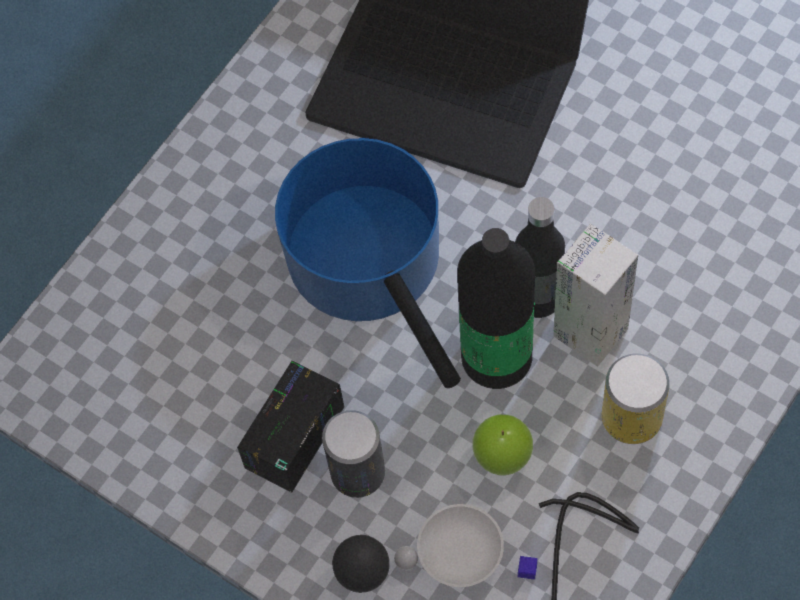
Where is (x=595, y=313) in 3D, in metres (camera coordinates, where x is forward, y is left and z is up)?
(2.213, -0.227, -0.016)

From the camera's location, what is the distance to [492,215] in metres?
2.435

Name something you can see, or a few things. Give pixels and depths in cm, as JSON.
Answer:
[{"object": "bottle", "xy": [543, 253], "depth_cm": 222.9}, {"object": "box", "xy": [290, 426], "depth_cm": 224.6}]

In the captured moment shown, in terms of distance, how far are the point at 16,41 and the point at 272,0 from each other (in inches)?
17.70

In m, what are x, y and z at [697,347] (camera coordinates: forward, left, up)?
(2.342, -0.365, -0.058)

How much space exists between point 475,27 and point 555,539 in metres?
0.717

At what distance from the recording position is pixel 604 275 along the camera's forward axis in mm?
2163

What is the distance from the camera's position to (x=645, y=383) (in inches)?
86.84

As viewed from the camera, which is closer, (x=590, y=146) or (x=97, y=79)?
(x=590, y=146)

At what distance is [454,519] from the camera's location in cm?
225.1

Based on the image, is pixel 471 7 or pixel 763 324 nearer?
pixel 763 324

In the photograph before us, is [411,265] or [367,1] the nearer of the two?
[411,265]

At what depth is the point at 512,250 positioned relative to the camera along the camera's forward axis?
209.8 cm

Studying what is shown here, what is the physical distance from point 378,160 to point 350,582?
543mm

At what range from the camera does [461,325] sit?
2.232 meters

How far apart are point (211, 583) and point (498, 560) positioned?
0.779 meters

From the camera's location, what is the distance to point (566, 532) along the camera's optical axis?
2248 millimetres

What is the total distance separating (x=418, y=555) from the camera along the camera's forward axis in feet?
7.280
